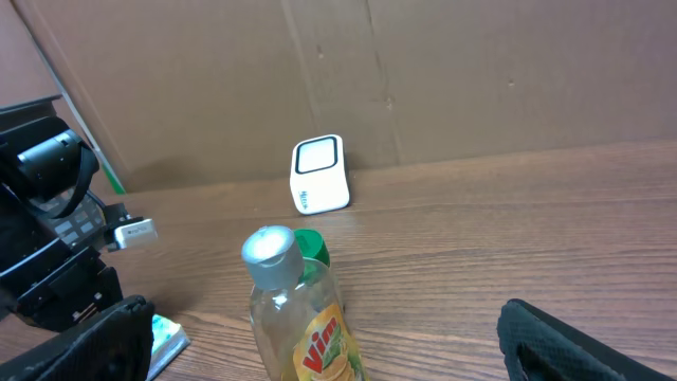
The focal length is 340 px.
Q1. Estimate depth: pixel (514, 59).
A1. 0.50 m.

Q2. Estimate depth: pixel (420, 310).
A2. 0.32 m.

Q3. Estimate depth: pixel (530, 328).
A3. 0.08 m.

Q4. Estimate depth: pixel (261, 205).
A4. 0.64 m.

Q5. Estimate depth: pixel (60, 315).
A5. 0.29 m.

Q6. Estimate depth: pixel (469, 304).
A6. 0.32 m.

